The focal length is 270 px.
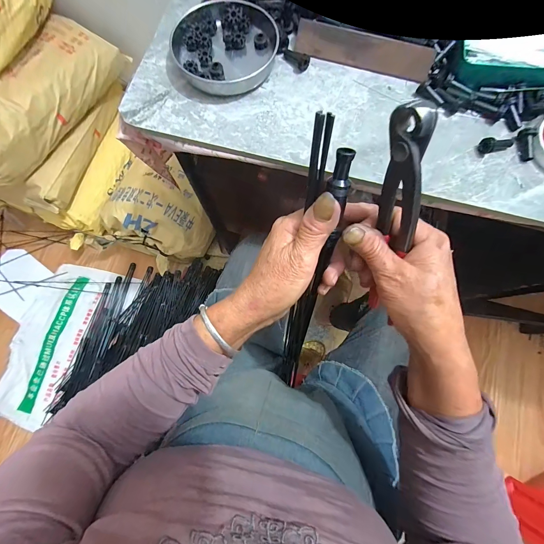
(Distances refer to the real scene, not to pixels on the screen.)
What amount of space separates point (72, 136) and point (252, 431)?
3.629 ft

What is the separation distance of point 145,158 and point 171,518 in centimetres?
46.5

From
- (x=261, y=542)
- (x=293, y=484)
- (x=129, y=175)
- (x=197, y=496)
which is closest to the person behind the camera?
(x=261, y=542)

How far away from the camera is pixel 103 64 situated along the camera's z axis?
3.039 ft

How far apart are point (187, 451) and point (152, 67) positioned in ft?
1.580

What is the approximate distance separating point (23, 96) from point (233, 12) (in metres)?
0.781

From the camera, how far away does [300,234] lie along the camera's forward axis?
0.698 feet

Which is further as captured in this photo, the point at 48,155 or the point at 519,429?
the point at 519,429

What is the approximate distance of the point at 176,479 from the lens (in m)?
0.209

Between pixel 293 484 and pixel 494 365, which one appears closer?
pixel 293 484

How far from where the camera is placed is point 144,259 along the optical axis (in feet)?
3.579

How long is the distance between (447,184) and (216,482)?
397 millimetres

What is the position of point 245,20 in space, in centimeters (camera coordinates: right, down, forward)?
(-3.8, -35.7, 38.9)

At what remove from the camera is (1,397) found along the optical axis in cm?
102.9

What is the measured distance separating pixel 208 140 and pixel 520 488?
143.4 centimetres

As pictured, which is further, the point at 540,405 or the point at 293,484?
the point at 540,405

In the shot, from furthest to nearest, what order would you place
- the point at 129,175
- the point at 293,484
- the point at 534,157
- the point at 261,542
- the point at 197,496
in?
1. the point at 129,175
2. the point at 534,157
3. the point at 293,484
4. the point at 197,496
5. the point at 261,542

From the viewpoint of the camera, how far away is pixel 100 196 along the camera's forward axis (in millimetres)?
1073

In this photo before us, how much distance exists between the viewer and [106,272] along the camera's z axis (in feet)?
3.664

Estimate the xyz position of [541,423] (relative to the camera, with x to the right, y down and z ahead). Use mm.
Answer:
(1006, 567, 1045)

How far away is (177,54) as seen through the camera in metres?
0.382

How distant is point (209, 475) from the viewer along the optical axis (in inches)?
8.53

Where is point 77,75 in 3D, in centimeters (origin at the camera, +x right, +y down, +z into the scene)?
(-62.7, -63.3, 87.2)
